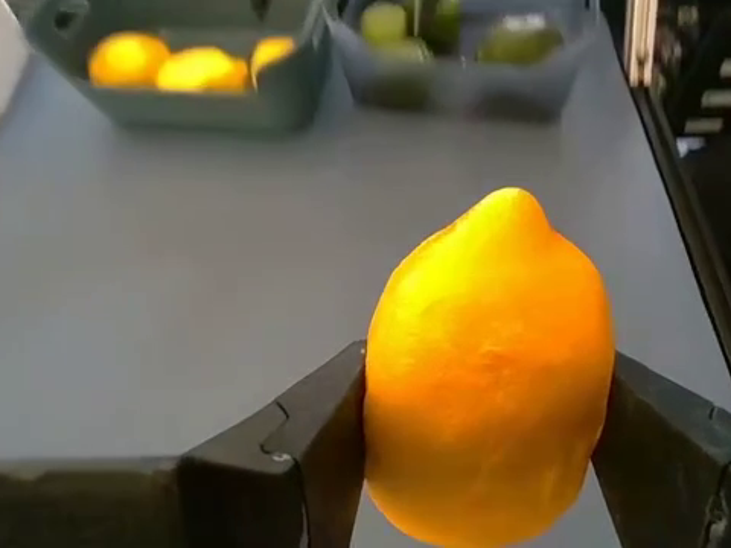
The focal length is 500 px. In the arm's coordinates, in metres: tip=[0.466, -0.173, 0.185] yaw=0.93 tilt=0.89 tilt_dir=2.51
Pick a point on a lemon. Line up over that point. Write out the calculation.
Lemon: at (489, 373)
Where the gripper would land: (482, 365)
Gap right in the image ≈ -0.001 m
Gap up in the image ≈ -0.012 m
Image right, in the arm's axes = (cos(yaw), sin(yaw)) = (cos(0.93), sin(0.93)) = (0.598, 0.802)
Image up, in the arm's axes = (-sin(yaw), cos(yaw)) = (-0.802, 0.598)
Move = gap right · image right + gap up · image up = -0.001 · (0.598, 0.802) + (-0.012) · (-0.802, 0.598) = (0.009, -0.008) m
Target = tip + move = (0.466, -0.173) + (0.009, -0.008) = (0.475, -0.181) m
Distance to move = √(0.009² + (-0.008)²) = 0.012 m
Lined up to begin with (within 0.02 m)? 0.012 < 0.02, so yes
